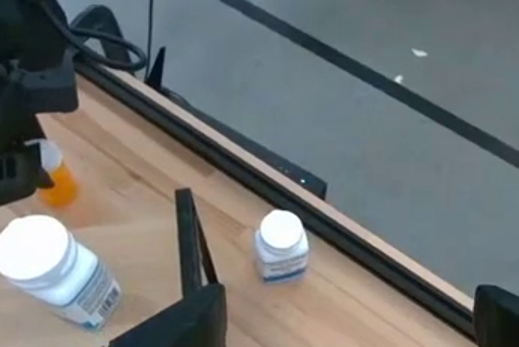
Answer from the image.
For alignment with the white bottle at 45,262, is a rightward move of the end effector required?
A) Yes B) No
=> B) No
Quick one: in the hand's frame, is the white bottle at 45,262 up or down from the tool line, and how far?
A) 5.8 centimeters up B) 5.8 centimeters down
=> B) 5.8 centimeters down
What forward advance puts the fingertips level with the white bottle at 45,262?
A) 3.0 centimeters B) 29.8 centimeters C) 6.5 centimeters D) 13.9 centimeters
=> D) 13.9 centimeters
